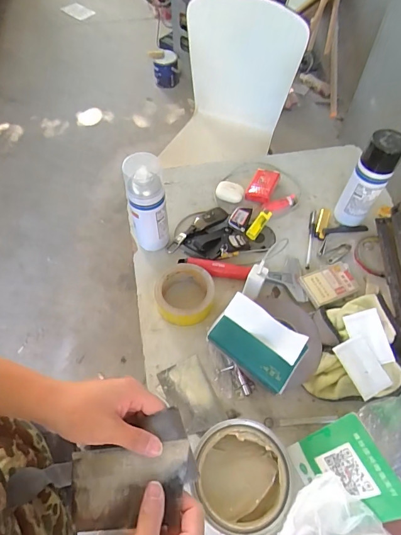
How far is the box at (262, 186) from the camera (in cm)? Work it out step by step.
Endpoints: (270, 170), (254, 202)
True size ≈ 7.9 cm
Size in the image = sqrt((270 - 254)^2 + (202 - 170)^2) = 36 px
Focal length ≈ 360 px
Depth = focal length * true size / size in the image = 360 * 7.9 / 36 = 79.0 cm
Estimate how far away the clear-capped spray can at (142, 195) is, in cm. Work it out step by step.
Endpoints: (138, 152), (155, 251)
True size ≈ 18.3 cm
Size in the image = sqrt((155 - 138)^2 + (251 - 152)^2) = 100 px
Depth = focal length * true size / size in the image = 360 * 18.3 / 100 = 65.9 cm
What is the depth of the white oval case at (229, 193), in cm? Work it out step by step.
Endpoints: (215, 188), (243, 196)
True size ≈ 6.4 cm
Size in the image = sqrt((243 - 215)^2 + (196 - 188)^2) = 29 px
Depth = focal length * true size / size in the image = 360 * 6.4 / 29 = 79.4 cm
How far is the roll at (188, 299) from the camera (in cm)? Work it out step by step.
Endpoints: (184, 263), (184, 326)
True size ≈ 11.3 cm
Size in the image = 326 - 263 = 63 px
Depth = focal length * true size / size in the image = 360 * 11.3 / 63 = 64.6 cm
